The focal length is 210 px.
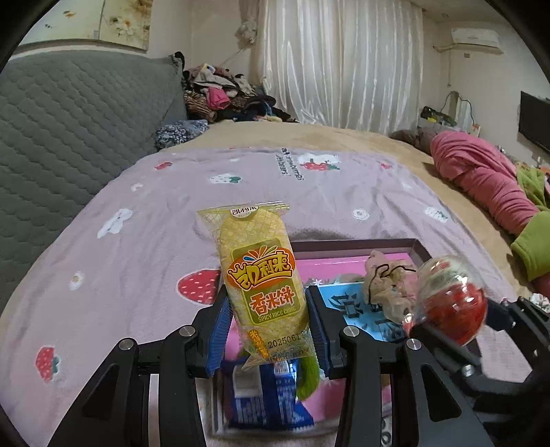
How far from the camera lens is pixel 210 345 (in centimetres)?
7.2

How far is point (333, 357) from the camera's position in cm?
6.5

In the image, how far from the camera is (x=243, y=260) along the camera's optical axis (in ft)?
0.351

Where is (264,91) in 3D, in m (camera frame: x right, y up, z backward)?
(-0.079, 1.532, -1.883)

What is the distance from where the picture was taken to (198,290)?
253 mm

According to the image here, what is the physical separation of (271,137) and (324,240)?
0.775 meters

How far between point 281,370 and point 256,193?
34.9cm

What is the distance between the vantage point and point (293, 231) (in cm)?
33.0

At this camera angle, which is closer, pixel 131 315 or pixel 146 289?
pixel 131 315

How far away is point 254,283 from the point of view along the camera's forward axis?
105 millimetres

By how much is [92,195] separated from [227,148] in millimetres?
500

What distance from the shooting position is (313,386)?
153 millimetres

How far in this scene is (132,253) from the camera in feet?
0.940

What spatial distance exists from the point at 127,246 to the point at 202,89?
60.16 inches

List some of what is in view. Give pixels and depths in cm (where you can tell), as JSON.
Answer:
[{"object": "yellow rice-cake packet", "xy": [263, 279], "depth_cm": 10.6}, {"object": "grey quilted headboard", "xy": [69, 113]}, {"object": "lilac strawberry-print blanket", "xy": [144, 248], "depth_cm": 29.9}, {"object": "wide bed", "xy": [343, 144], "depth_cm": 86.5}]

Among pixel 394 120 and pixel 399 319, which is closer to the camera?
pixel 399 319

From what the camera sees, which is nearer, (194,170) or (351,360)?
(351,360)

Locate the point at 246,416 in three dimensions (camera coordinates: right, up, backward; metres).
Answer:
(-0.020, -0.140, -0.119)
